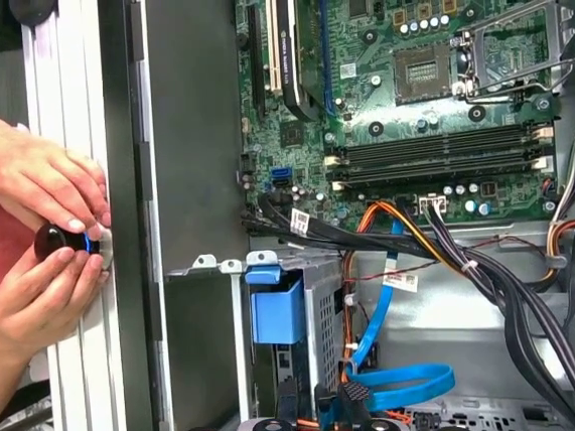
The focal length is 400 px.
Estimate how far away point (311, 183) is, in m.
0.34
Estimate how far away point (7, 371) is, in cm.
46.9
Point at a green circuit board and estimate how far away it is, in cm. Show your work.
Position in the image: (367, 65)
Opposite edges: (241, 116), (556, 110)
Size in the image = √((556 − 241)² + (116 − 110)²) = 315 px
True size ≈ 24.8 cm
Distance from the camera = focal length × true size ÷ size in the image = 400 × 24.8 ÷ 315 = 31.5 cm
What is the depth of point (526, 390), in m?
0.31
